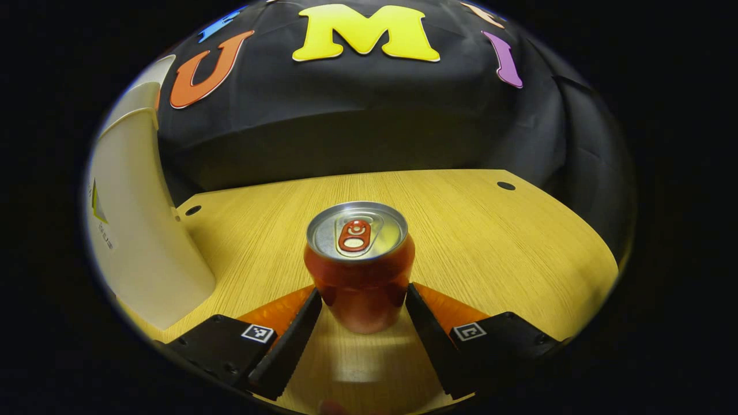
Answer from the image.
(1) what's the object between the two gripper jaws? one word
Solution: can
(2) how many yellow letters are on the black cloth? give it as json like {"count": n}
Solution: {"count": 1}
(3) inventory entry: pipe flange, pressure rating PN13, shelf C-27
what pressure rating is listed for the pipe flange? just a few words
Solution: it's rated PN13
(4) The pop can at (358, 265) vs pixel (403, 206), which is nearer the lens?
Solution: Going with the pop can at (358, 265).
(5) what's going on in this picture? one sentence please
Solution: a fisheye view shows a two-jawed gripper around a red drink can on a light wood table, with a black cloth and colorful letters behind it.
